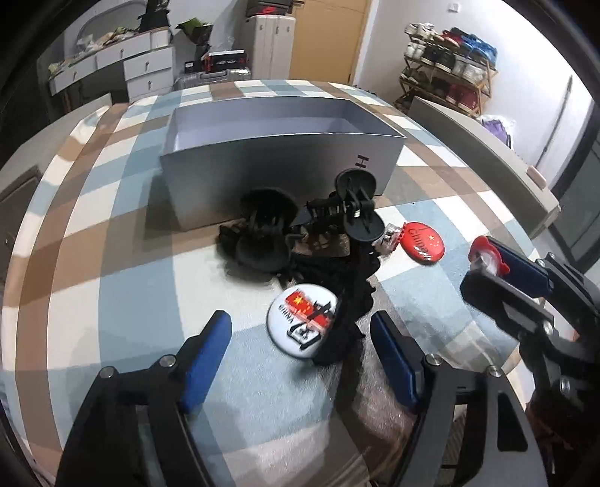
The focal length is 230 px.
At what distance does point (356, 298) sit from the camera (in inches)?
4.82

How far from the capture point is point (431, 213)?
0.207 meters

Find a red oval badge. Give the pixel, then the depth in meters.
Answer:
(422, 242), 0.169 meters

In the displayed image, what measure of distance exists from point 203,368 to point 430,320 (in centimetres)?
14.0

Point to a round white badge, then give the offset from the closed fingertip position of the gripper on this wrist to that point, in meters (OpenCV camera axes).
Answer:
(303, 323), offset (0.002, 0.001, -0.009)

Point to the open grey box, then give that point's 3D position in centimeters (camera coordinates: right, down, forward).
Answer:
(262, 175), at (-2.5, -5.3, 14.4)

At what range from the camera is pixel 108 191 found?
0.171m

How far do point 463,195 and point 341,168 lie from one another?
205 millimetres

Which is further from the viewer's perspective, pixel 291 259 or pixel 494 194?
pixel 494 194

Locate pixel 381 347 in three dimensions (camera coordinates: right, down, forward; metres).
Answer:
(0.037, 0.042, 0.095)

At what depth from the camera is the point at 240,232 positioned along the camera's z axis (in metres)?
0.149

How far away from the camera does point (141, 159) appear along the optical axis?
20.6 centimetres

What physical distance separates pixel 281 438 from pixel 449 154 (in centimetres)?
46.2

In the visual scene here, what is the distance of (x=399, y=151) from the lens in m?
0.164

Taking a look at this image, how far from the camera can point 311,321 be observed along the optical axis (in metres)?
0.122

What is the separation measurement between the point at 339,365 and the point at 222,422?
69 mm

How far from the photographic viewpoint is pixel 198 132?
181 mm

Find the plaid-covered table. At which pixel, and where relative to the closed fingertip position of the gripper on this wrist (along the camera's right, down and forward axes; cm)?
[124, 299], offset (-11.4, -0.7, -1.5)

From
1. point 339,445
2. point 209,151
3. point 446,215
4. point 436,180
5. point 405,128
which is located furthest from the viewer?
point 405,128

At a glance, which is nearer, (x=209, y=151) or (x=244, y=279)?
(x=209, y=151)

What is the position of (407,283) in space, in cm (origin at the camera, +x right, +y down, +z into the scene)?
(7.6, 1.9, 15.2)
